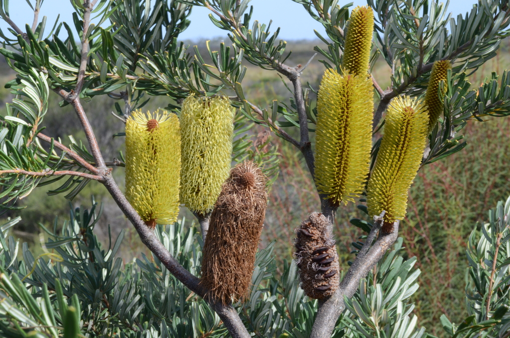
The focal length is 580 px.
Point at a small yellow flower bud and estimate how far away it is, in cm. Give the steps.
Pixel: (359, 41)
Edge pixels: (354, 73), (363, 6)
Size in the image = sqrt((363 - 354)^2 + (73 - 6)^2) = 68 px
Actual size: about 8.1 cm
Distance from the camera = focal length * actual size / size in the image = 580 * 8.1 / 68 = 69.1 cm
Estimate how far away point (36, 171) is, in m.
0.650
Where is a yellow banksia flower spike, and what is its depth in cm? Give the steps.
Pixel: (397, 159)
Edge pixels: (383, 231), (412, 99)
Size in the image = sqrt((412 - 383)^2 + (231 - 99)^2) = 135 px
Actual size: about 15.9 cm
Distance from the camera = focal length * actual size / size in the image = 580 * 15.9 / 135 = 68.3 cm
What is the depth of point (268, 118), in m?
0.787
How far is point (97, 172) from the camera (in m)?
0.684
